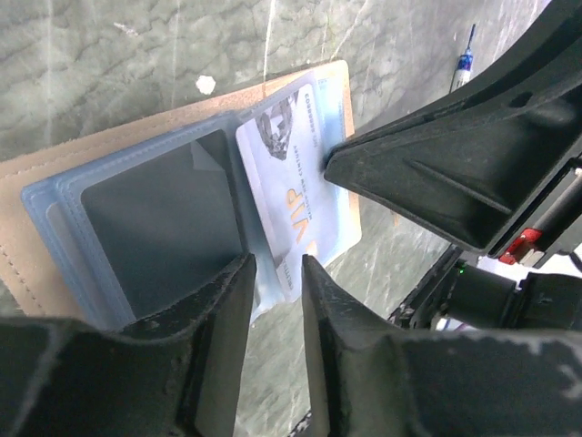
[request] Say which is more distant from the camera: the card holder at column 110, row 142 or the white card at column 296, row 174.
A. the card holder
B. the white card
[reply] B. the white card
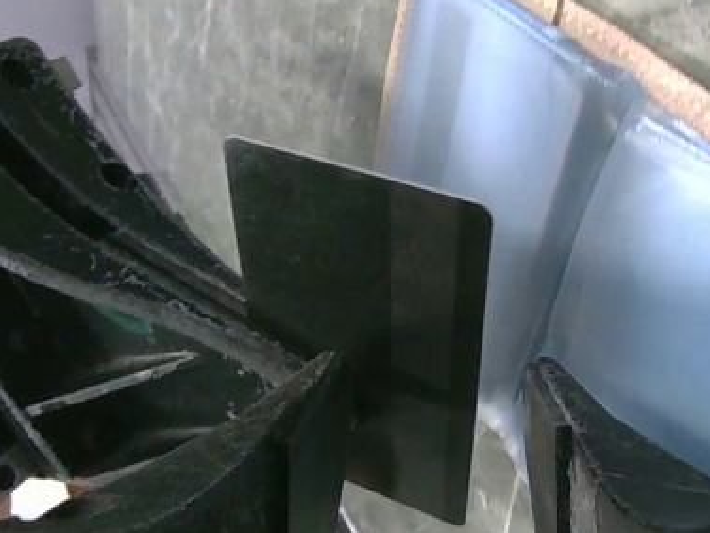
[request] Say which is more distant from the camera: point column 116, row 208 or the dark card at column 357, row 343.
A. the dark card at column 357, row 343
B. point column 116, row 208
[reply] B. point column 116, row 208
